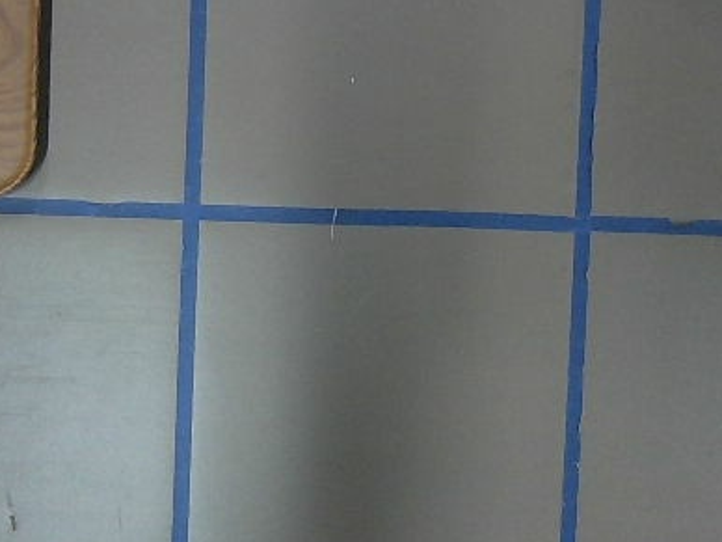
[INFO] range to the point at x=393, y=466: 53.6cm
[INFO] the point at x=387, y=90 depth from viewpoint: 52.9cm
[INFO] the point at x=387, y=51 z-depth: 52.8cm
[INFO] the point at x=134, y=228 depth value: 51.7cm
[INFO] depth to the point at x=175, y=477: 52.4cm
